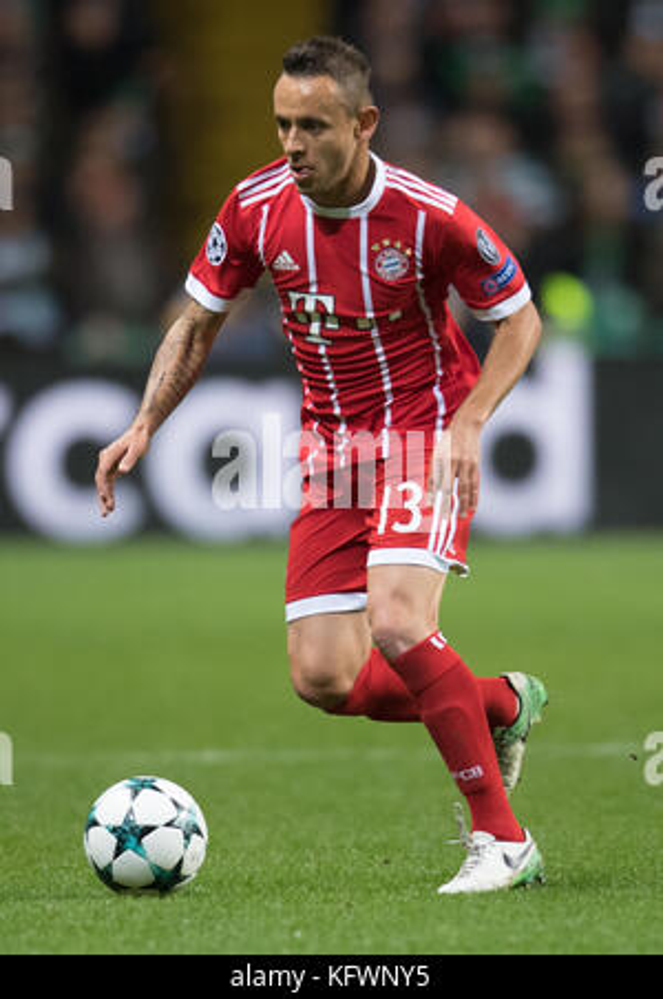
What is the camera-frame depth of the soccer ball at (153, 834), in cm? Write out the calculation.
Edges: (83, 836), (208, 836)
True size across the view ≈ 28.1 cm
Apparent size = 208 - 83 = 125 px
Focal length ≈ 4140 px
Depth = focal length × true size / apparent size = 4140 × 28.1 / 125 = 930.7 cm
